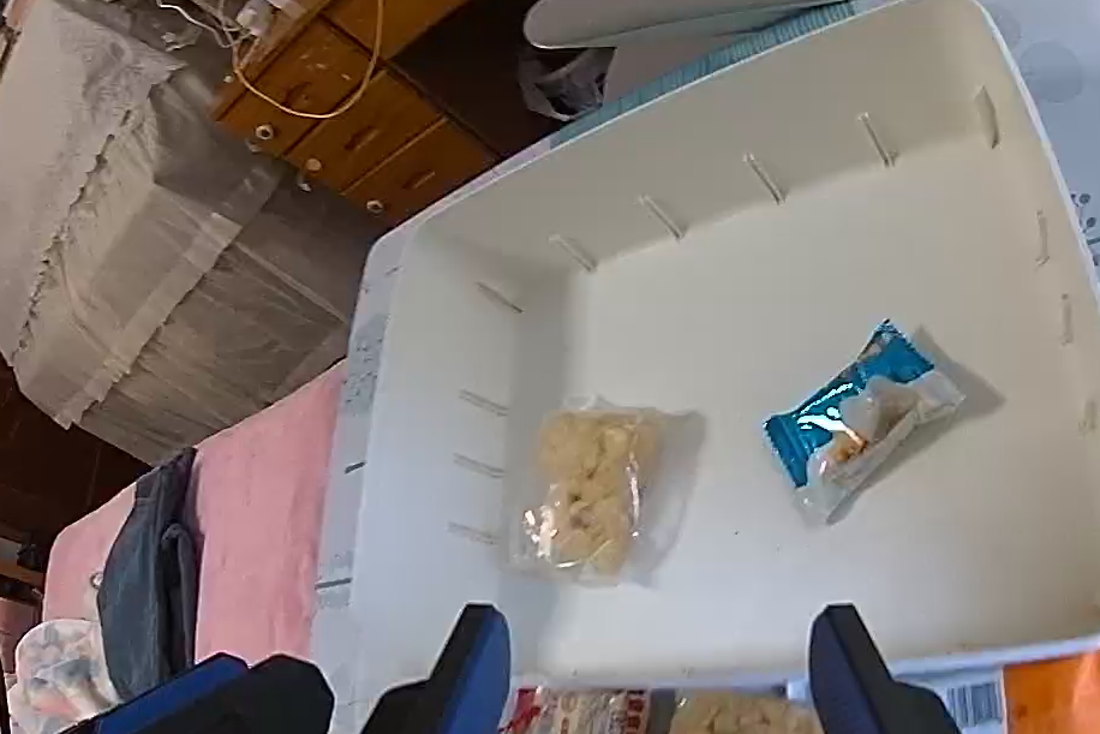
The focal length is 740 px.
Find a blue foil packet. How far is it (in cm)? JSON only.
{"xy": [852, 423], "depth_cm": 27.5}
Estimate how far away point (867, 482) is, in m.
0.289
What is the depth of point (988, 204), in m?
0.293
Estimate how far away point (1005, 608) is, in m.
0.242
